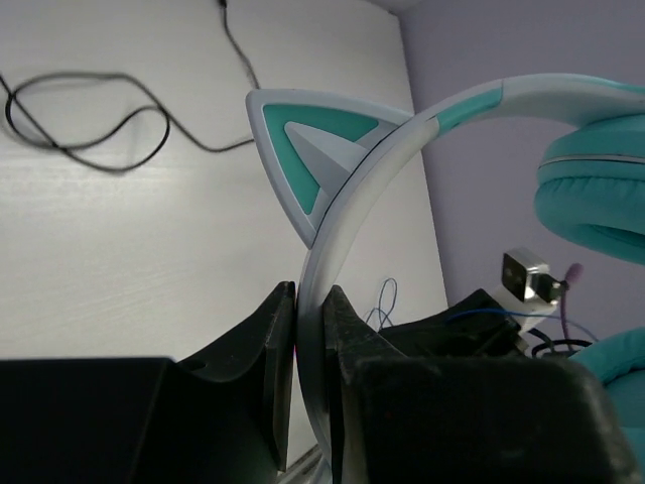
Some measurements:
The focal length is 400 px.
**Question:** Give the depth of the surface at column 228, row 424 relative to the camera. [millimeters]
**Answer:** roughly 53 mm

**Question:** Can you tell how far the surface at column 517, row 303 is from the camera in millimeters?
**Answer:** roughly 382 mm

**Question:** For the log: distance between the surface at column 614, row 132 and the surface at column 500, row 48 in millimeters?
**Answer:** roughly 731 mm

**Question:** closer one? the surface at column 599, row 212 / the surface at column 276, row 451
**Answer:** the surface at column 276, row 451

**Question:** For this photo, is the surface at column 614, row 132 or the surface at column 500, row 48 closer to the camera?
**Answer:** the surface at column 614, row 132

**Question:** For the log: distance between the surface at column 517, row 303 and the surface at column 599, row 212 in millimeters?
**Answer:** roughly 279 mm

**Question:** What's the camera depth reading for the surface at column 188, row 270 in millimeters?
**Answer:** roughly 420 mm

